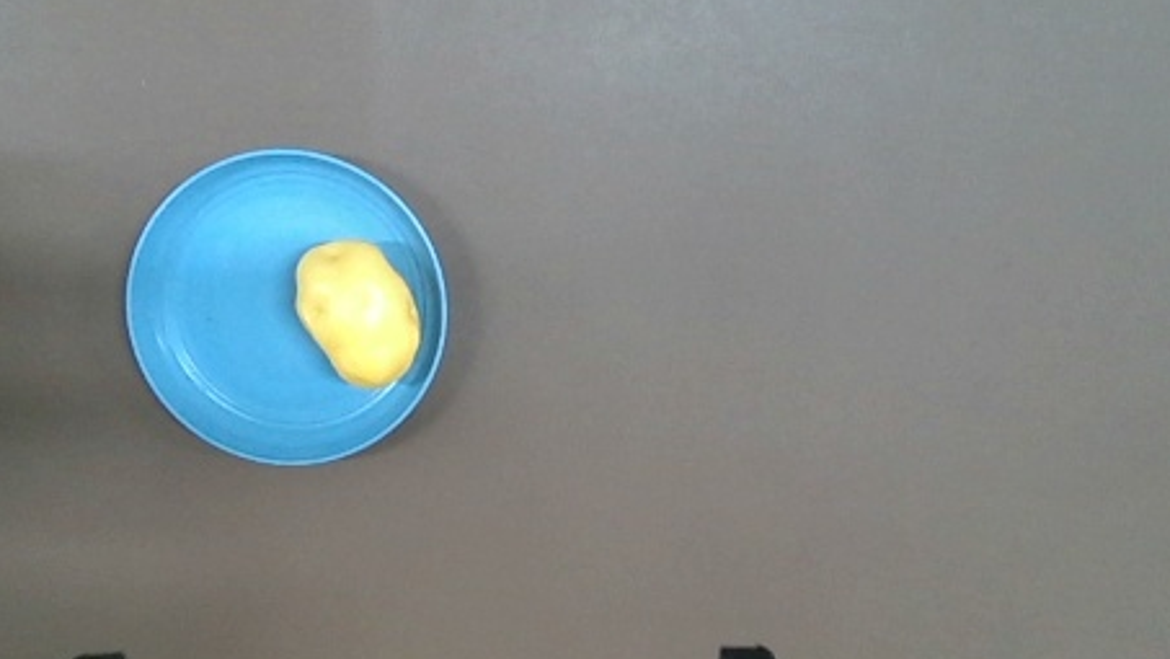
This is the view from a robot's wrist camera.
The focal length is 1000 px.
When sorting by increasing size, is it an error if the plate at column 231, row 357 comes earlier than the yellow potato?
Yes.
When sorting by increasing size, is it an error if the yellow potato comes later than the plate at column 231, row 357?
Yes.
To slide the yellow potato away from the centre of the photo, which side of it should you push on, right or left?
Right.
